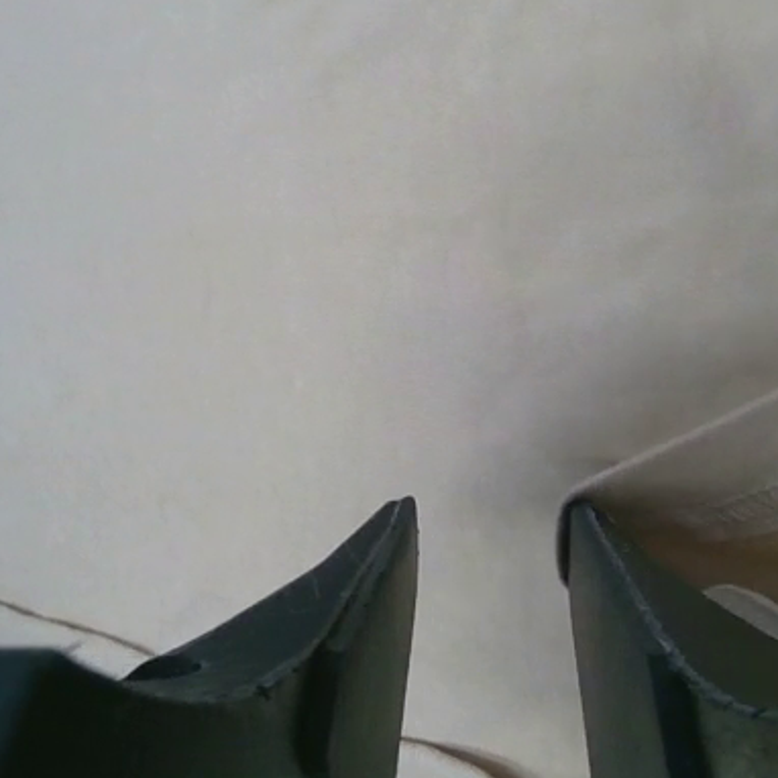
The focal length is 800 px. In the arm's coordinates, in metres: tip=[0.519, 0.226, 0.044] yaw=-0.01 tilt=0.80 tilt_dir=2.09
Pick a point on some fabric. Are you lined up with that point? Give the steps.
Fabric: pixel (247, 233)
Going straight down, the gripper lands at: (551, 482)
Offset right in the picture ≈ -0.080 m
Offset up in the picture ≈ 0.053 m
Picture right, in the arm's axes = (cos(yaw), sin(yaw)) = (cos(-0.01), sin(-0.01)) = (1.000, -0.010)
Picture up, in the arm's axes = (-sin(yaw), cos(yaw)) = (0.010, 1.000)
Move = offset right × picture right + offset up × picture up = -0.080 × (1.000, -0.010) + 0.053 × (0.010, 1.000) = (-0.079, 0.054) m
Goal = tip + move = (0.519, 0.226) + (-0.079, 0.054) = (0.440, 0.280) m
Length of the move = √((-0.079)² + 0.054²) = 0.096 m
Lined up (within 0.02 m)? 0.096 ≥ 0.02, so no
